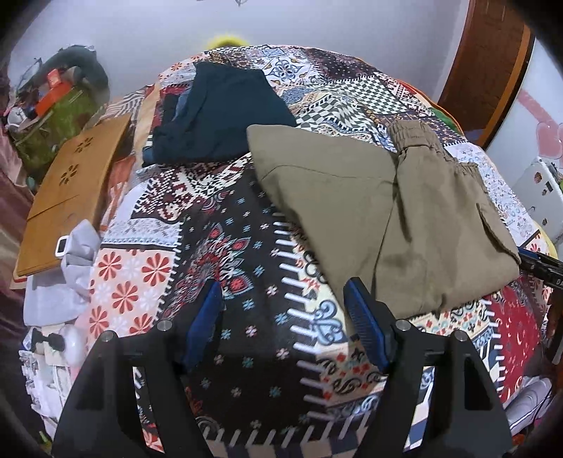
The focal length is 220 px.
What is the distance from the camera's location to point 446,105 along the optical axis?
151.6 centimetres

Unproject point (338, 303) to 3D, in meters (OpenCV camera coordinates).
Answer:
(0.031, 0.043, 0.113)

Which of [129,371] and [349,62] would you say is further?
[349,62]

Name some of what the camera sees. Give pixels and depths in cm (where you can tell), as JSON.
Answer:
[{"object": "wooden board", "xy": [74, 190]}, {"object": "white appliance", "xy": [538, 190]}, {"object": "folded dark navy garment", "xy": [218, 116], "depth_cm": 34.5}, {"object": "patchwork bedspread", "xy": [225, 254], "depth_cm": 15.8}]

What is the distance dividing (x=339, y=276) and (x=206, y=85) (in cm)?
46.9

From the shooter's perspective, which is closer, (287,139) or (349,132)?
(287,139)

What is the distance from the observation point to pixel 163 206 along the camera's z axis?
27.7 cm

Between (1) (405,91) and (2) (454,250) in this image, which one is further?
(1) (405,91)

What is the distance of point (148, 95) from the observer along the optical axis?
502 millimetres

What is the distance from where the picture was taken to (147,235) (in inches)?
9.37

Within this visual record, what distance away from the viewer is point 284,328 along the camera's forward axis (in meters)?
0.109

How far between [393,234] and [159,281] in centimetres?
23.2

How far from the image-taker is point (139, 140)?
1.255ft

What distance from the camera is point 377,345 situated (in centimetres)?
6.7

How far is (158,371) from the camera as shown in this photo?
0.049 metres

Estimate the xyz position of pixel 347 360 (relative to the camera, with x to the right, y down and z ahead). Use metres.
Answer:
(0.033, 0.069, 0.092)

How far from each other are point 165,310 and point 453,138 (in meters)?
0.611

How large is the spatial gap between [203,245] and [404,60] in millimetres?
2222
